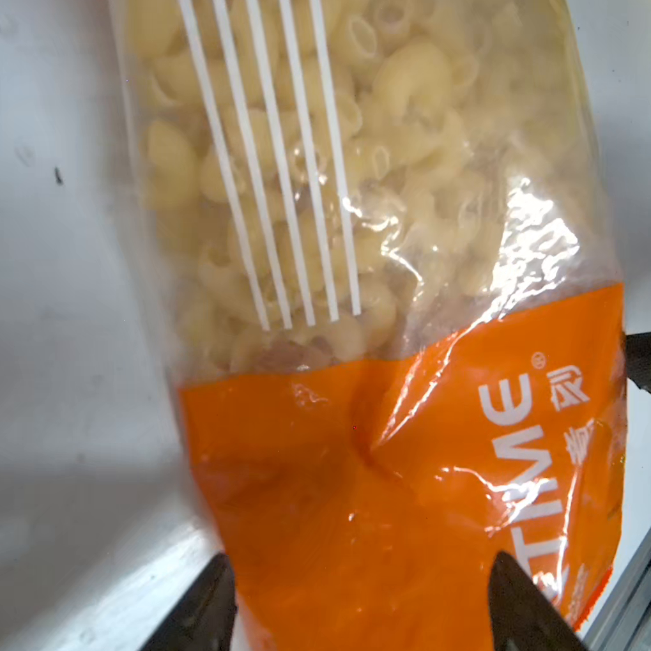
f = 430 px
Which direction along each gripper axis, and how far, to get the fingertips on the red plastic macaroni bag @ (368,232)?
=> right 0.1 inches; up 2.4 inches; forward 1.5 inches
